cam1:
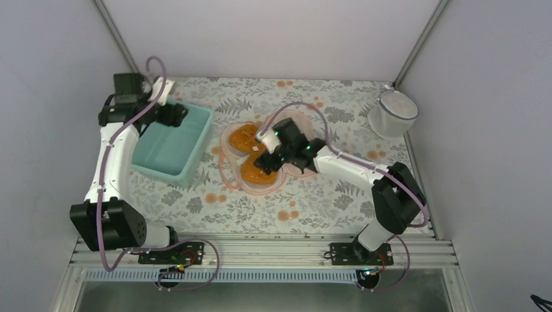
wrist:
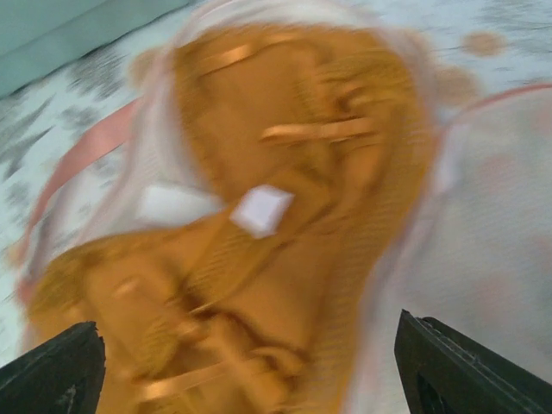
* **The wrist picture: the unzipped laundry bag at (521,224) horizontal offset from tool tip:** 149 millimeters right
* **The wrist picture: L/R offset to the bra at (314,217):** 28 millimeters right
